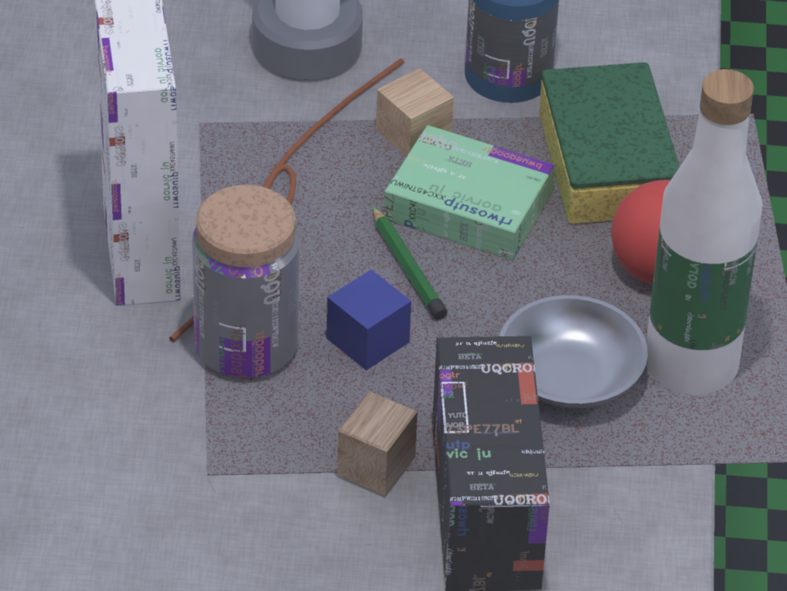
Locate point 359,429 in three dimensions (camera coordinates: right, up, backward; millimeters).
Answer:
(-21, -80, -2037)

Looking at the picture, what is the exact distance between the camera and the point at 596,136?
2.232 metres

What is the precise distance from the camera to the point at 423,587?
2007 millimetres

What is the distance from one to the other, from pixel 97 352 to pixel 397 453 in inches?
8.57

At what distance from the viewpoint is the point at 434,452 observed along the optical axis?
6.820 feet

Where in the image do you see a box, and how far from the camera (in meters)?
(138, 149), 2.071 meters

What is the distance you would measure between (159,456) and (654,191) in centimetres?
36.2

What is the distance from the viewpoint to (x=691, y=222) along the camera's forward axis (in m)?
2.025

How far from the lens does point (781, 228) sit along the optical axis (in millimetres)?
3503

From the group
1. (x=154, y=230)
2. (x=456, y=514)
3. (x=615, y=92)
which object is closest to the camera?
(x=456, y=514)

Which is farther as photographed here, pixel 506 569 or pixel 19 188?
pixel 19 188

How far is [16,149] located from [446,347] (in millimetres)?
386

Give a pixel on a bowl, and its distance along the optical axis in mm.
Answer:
(580, 349), 2142 mm

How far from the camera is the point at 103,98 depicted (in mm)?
2093

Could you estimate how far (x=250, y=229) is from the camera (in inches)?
80.82

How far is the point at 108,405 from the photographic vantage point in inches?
82.81

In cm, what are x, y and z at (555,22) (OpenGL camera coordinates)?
(10.9, 18.4, -228.6)

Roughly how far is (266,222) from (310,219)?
0.168 meters

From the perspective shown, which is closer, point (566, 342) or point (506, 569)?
point (506, 569)
